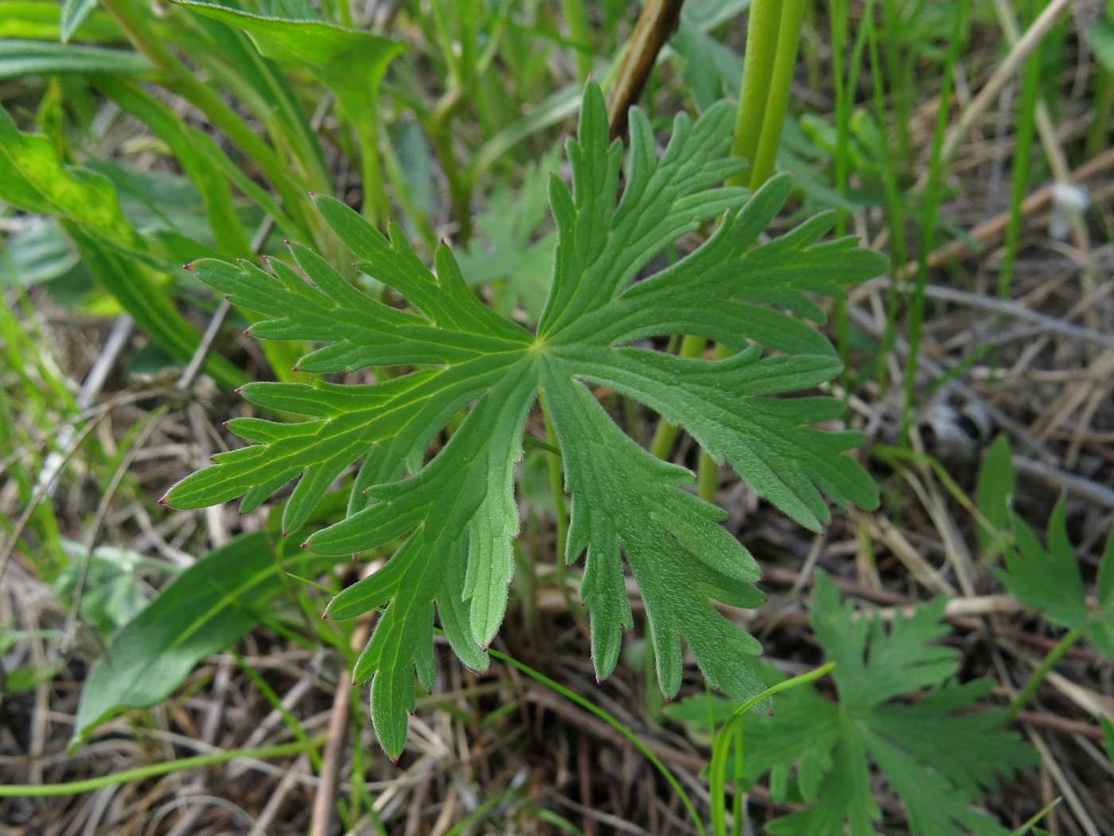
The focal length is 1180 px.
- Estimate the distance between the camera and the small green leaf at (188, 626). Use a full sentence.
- The distance from the camera to the small green leaf at (188, 626) is 21.8 cm.
